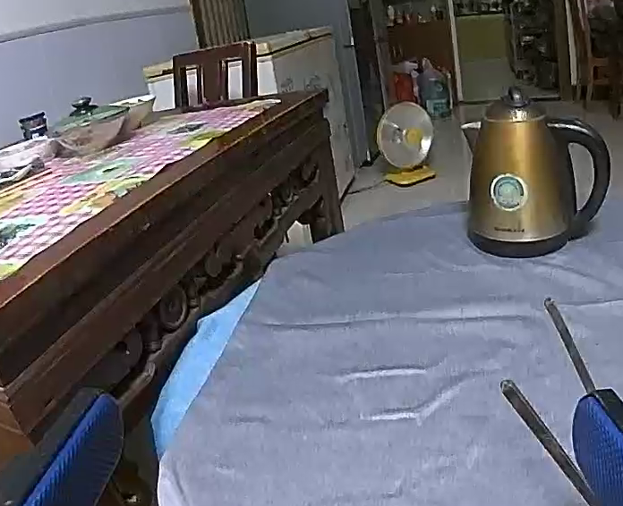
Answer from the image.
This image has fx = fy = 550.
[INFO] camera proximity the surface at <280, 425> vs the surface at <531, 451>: The surface at <531, 451>
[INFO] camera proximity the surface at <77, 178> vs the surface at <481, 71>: The surface at <77, 178>
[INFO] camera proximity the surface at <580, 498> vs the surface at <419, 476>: The surface at <580, 498>
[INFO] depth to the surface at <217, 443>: 52 centimeters
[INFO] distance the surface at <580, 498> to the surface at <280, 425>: 29 centimeters
